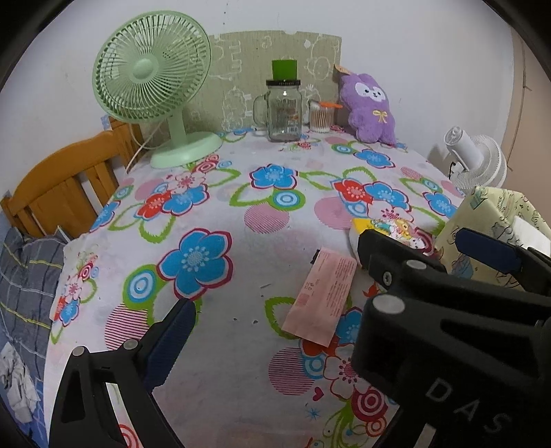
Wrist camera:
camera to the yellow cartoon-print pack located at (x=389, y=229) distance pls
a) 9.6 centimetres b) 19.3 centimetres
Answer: b
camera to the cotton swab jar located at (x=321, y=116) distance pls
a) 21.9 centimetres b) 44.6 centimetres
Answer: b
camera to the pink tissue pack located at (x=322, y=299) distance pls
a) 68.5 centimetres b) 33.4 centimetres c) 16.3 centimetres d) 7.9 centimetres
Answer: c
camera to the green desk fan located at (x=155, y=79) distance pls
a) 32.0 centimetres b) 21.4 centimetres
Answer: b
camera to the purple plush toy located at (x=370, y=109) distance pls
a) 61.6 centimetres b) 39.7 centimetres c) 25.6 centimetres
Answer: b
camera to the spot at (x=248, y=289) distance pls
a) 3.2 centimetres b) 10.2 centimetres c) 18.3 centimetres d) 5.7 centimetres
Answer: c
